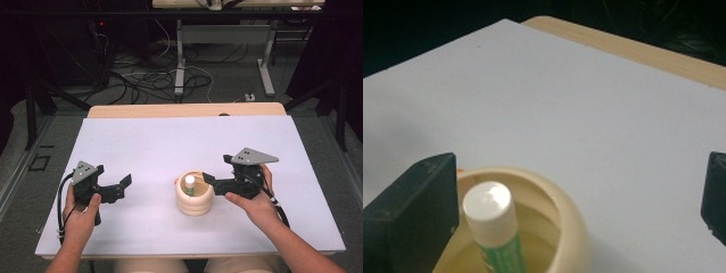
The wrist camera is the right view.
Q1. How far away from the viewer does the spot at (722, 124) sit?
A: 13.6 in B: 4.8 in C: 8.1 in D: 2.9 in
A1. A

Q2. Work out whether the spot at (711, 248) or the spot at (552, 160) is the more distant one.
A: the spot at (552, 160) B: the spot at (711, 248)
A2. A

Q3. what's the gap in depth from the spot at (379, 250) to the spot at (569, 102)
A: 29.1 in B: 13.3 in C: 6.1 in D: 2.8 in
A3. B

